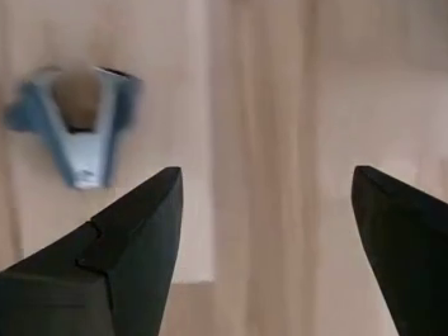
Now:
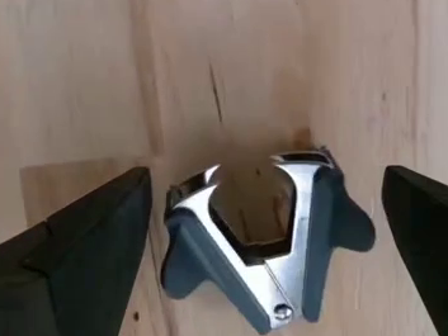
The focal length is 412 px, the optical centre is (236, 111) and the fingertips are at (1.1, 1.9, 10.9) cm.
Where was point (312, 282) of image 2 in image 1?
[109, 156]
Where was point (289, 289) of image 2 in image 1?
[93, 160]
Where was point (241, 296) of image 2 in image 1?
[59, 152]
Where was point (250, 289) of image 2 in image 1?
[65, 150]
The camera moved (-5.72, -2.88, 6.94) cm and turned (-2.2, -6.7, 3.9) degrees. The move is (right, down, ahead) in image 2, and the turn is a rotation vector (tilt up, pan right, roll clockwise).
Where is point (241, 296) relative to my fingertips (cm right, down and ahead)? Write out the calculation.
Match in image 1: (59, 152)
Lens distortion: small
Corrected for the turn = (59, 152) rotated by (2.2, 6.7, -3.9) degrees = (117, 145)
Disparity in y = 145 - 296 = -151 px
Pixels from centre = 145 - 111 = 34 px
Depth = (focal length · move down - pixels from centre · move ahead) / disparity = (412 · (-2.88) - 34 · 6.94) / (-151) = (-1186.56 - 235.96) / (-151) = -1422.52 / (-151) = 9.4 cm
Right of the camera = (x - centre x) · depth / focal length = (241 - 236) · 9.4 / 412 = 0.1 cm
Down from the camera = (y - centre y) · depth / focal length = (296 - 111) · 9.4 / 412 = 4.2 cm
Offset = (right, down, depth) - fingertips = (0.1, 4.2, 9.4) - (1.1, 1.9, 10.9) = (-1.0, 2.3, -1.5) cm
Would the fingertips close on that exact spot? maybe
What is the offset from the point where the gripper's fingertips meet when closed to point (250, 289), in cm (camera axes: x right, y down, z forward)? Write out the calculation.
Match in image 1: (65, 150)
Lens distortion: small
Corrected for the turn = (65, 150) rotated by (2.2, 6.7, -3.9) degrees = (122, 142)
Disparity in y = 142 - 289 = -147 px
Pixels from centre = 142 - 111 = 31 px
Depth = (focal length · move down - pixels from centre · move ahead) / disparity = (412 · (-2.88) - 31 · 6.94) / (-147) = (-1186.56 - 215.14) / (-147) = -1401.7 / (-147) = 9.5 cm
Right of the camera = (x - centre x) · depth / focal length = (250 - 236) · 9.5 / 412 = 0.3 cm
Down from the camera = (y - centre y) · depth / focal length = (289 - 111) · 9.5 / 412 = 4.1 cm
Offset = (right, down, depth) - fingertips = (0.3, 4.1, 9.5) - (1.1, 1.9, 10.9) = (-0.8, 2.2, -1.4) cm
Would the fingertips close on that exact spot? maybe
